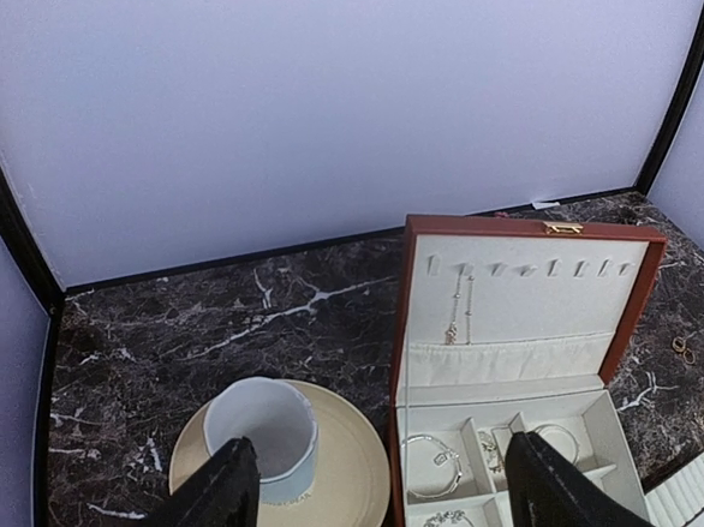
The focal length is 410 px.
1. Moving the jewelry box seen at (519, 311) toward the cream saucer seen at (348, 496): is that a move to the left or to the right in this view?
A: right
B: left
B
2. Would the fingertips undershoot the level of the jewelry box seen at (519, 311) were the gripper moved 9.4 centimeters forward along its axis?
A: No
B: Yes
B
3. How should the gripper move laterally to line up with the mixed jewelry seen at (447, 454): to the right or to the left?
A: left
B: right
B
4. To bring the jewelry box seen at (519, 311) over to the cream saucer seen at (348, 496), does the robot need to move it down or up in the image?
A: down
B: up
A
